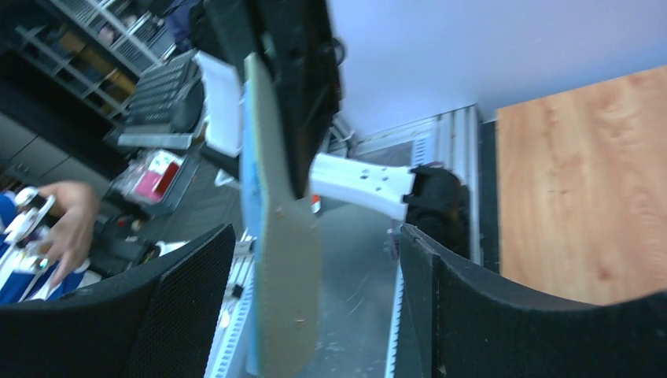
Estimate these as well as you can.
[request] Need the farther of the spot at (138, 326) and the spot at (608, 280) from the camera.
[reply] The spot at (608, 280).
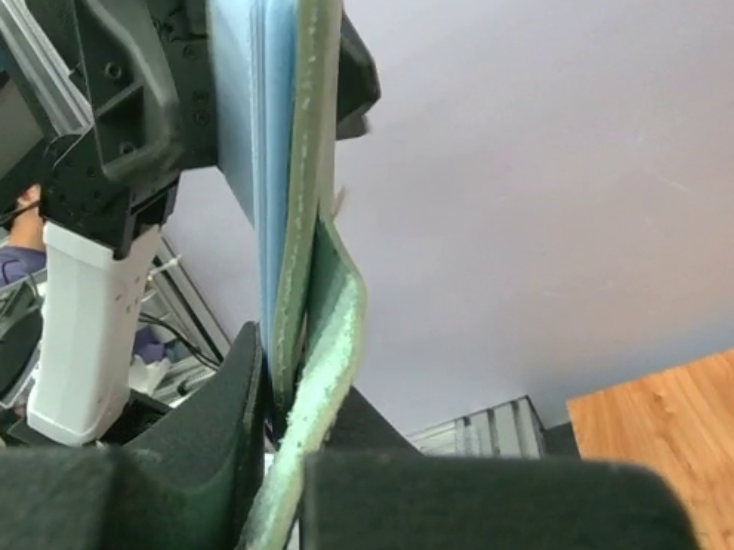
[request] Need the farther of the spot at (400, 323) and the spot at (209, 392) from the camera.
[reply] The spot at (400, 323).
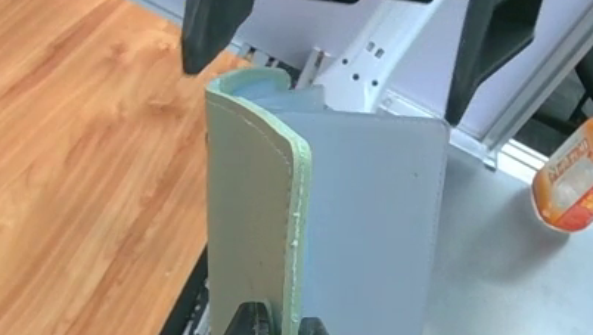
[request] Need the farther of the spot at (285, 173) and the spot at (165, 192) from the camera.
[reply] The spot at (165, 192).
